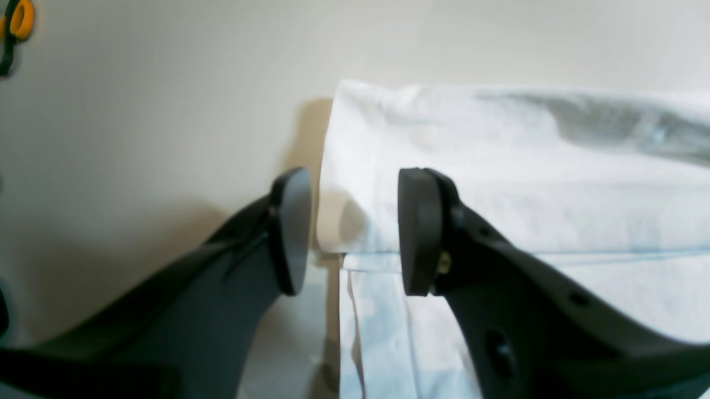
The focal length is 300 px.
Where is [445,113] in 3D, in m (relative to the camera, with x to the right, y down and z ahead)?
(0.047, -0.049, 0.166)

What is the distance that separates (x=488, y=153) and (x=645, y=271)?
9.5cm

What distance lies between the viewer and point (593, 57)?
6.15 inches

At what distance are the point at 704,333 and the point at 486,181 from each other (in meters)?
0.124

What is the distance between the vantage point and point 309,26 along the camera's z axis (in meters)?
0.198

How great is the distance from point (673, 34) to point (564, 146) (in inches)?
2.93

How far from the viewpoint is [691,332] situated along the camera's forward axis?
0.142m

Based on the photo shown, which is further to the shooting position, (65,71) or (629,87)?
(65,71)

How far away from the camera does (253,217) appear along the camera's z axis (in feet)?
0.296

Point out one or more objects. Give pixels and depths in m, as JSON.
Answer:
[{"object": "T-shirt", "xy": [527, 183], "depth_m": 0.163}]

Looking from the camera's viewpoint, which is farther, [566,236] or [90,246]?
[90,246]

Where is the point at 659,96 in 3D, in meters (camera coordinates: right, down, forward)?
(0.147, -0.053, 0.145)

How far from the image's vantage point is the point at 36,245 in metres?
0.235

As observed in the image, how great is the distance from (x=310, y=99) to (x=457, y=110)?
93 millimetres

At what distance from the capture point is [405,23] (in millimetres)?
183

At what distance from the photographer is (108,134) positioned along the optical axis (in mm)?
227

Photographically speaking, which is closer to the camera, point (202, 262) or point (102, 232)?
point (202, 262)

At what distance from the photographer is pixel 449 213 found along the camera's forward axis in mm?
88
